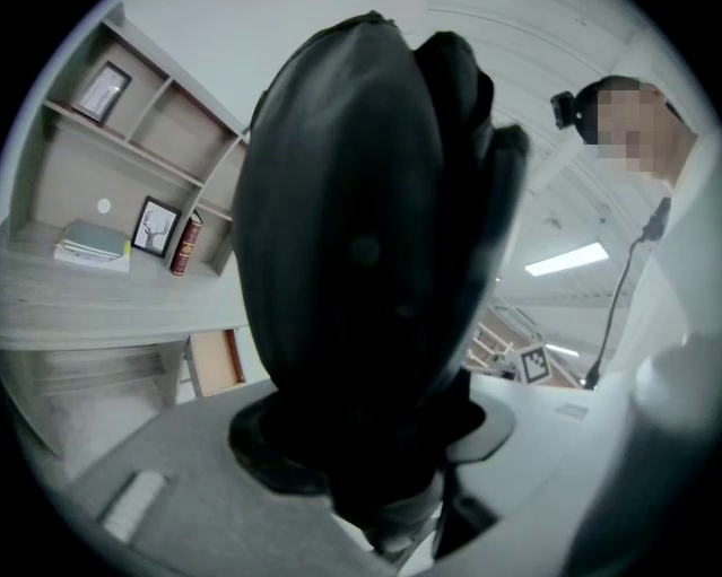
Q1. I need to know which of the spot at (x=504, y=325) and the spot at (x=303, y=239) is farther from the camera.
A1. spot at (x=504, y=325)

Q2. I need to know which of the spot at (x=515, y=289) and the spot at (x=301, y=228) is farther from the camera.
A2. spot at (x=515, y=289)

Q3. I need to know which of the spot at (x=516, y=321) and the spot at (x=286, y=317) is farther from the camera.
A3. spot at (x=516, y=321)

Q4. Work out how far the spot at (x=509, y=338) is from the camera's viewpoint. Answer in m. A rough figure will do. Number only.
A4. 4.0

Q5. Give an estimate of the distance between the spot at (x=516, y=321) and the spot at (x=286, y=317). Answer in m. A rough figure will do. Number only.
A5. 5.7

Q6. So how far is the spot at (x=303, y=239) from the spot at (x=515, y=289) in m? A rough figure will do. Number only.
A6. 4.7

